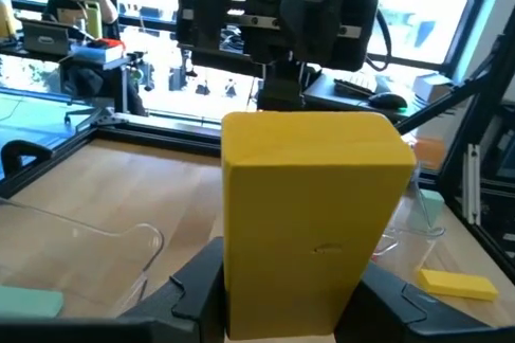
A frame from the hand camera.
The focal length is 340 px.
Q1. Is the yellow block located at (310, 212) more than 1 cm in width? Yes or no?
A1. Yes

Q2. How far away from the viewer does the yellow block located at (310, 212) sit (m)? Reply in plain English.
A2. The yellow block located at (310, 212) has a depth from the camera of 0.07 m.

